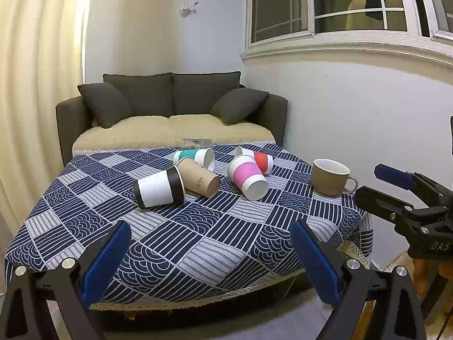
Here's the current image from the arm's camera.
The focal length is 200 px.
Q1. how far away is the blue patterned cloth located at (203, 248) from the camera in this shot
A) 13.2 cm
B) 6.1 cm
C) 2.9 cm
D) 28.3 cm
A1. D

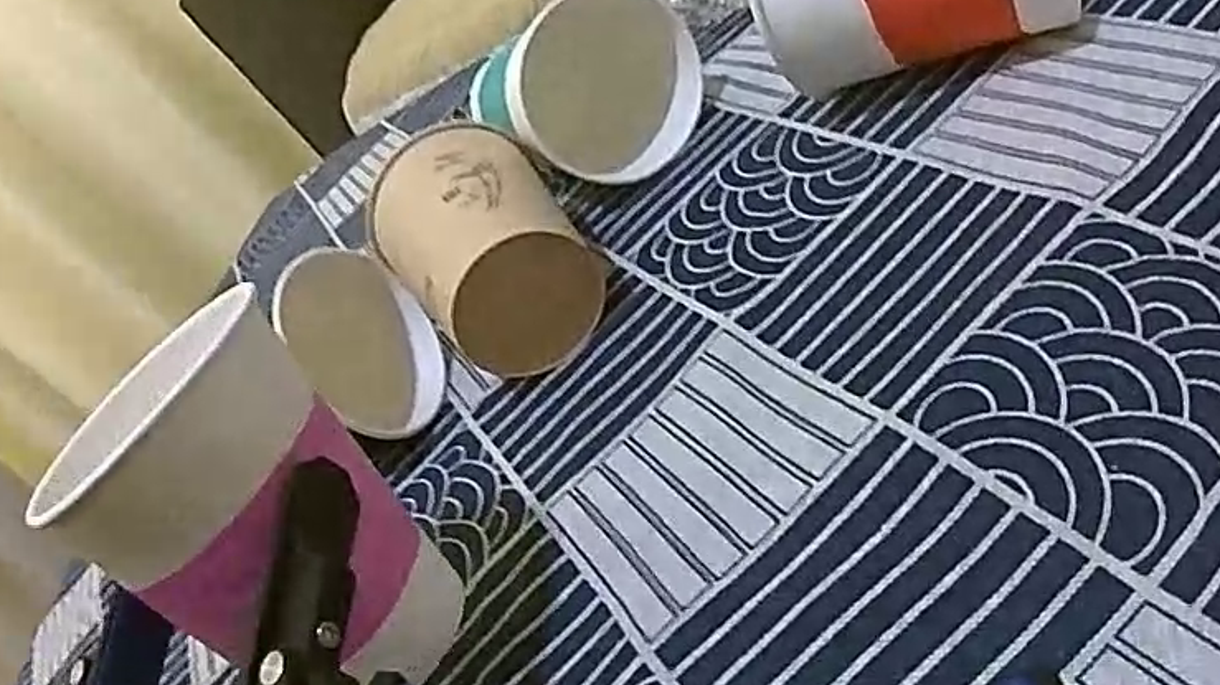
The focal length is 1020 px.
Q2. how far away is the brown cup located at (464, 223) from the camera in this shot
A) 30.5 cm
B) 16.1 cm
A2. A

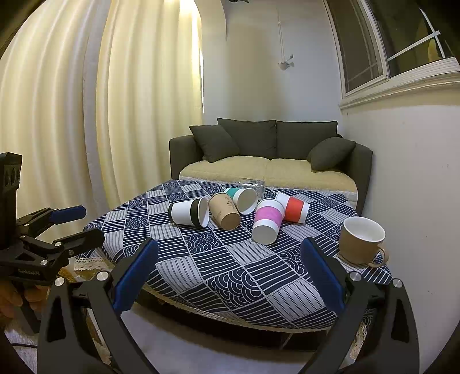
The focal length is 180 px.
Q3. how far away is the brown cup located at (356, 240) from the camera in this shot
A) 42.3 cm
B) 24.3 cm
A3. B

